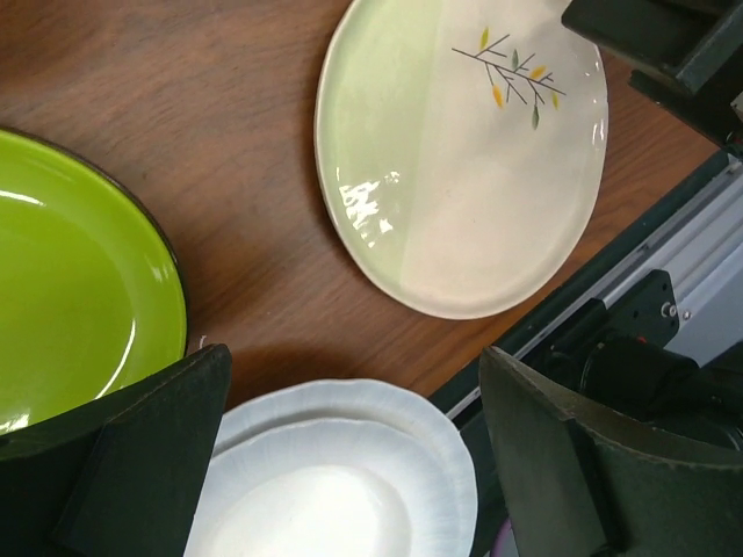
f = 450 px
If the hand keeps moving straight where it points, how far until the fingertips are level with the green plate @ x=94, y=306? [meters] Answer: 0.039 meters
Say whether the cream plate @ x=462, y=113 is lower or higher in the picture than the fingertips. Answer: higher
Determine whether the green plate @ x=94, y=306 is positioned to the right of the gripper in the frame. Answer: no
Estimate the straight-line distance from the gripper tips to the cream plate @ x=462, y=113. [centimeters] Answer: 17.3 centimeters
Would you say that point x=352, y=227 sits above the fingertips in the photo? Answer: yes
